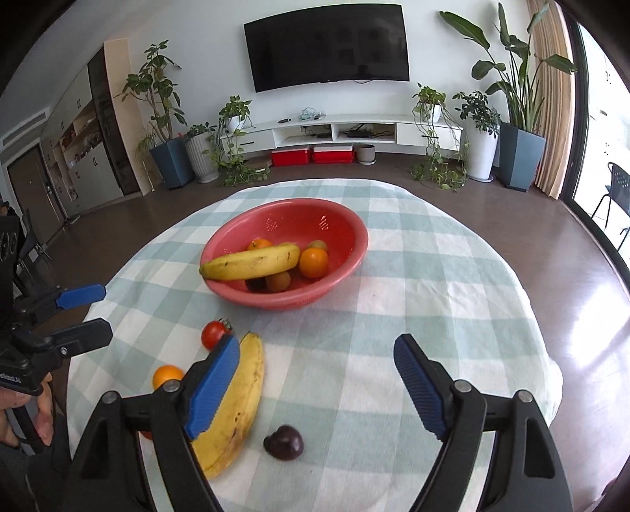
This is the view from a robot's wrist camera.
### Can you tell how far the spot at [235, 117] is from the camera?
approx. 5.6 ft

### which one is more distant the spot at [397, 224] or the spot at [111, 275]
the spot at [111, 275]

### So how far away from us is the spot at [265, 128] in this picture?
approx. 5.7 ft

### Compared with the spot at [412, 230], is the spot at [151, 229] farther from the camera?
yes

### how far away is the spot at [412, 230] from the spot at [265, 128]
approx. 6.2 ft

